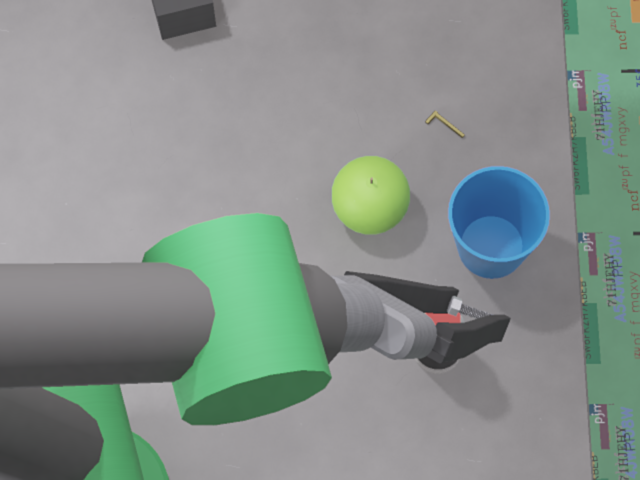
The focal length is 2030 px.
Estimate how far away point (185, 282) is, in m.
1.219
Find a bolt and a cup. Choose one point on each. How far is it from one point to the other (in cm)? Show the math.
Bolt: at (464, 309), depth ≈ 149.8 cm
Cup: at (497, 220), depth ≈ 181.6 cm
Offset in the image plane ≈ 8.6 cm
Depth offset = 181.6 − 149.8 = 31.8 cm
Straight-line distance = √(offset in the image plane² + depth offset²) = √(8.6² + 31.8²) = 32.9 cm
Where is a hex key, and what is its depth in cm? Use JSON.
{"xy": [444, 122], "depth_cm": 184.7}
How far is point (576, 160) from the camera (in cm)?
259.0
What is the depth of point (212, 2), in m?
1.834
